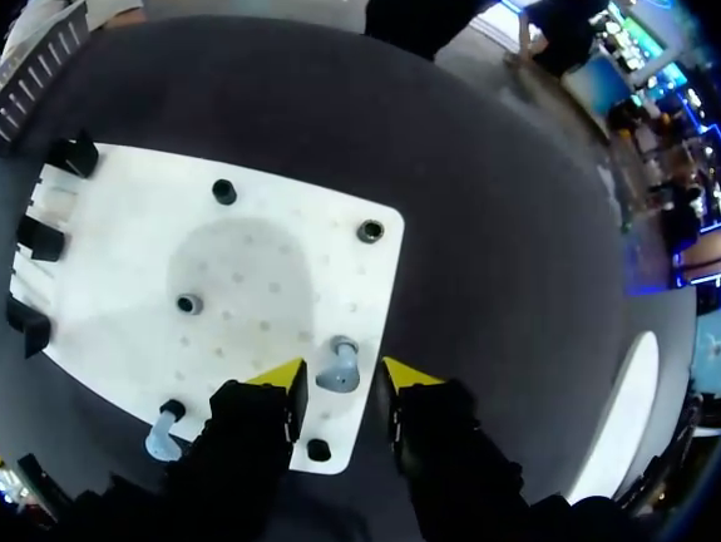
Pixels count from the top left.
**Question:** how much behind the pale blue earbud located at (337,366) is point (445,324)
In cm, please.
**Answer:** 5

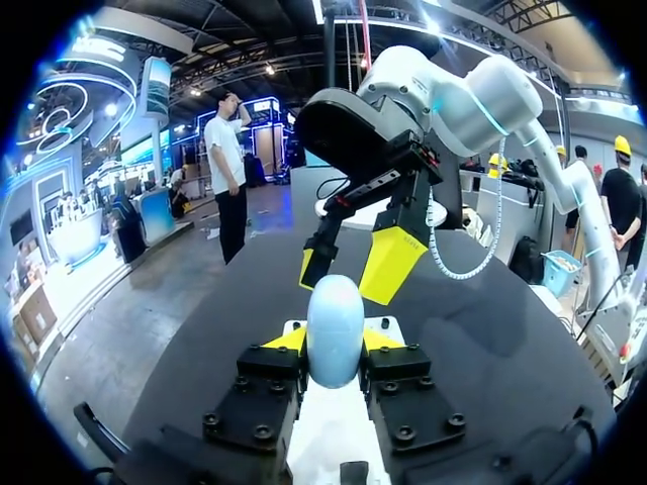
**Question:** how much behind point (405,133) is point (473,239)
In cm, please.
**Answer:** 42

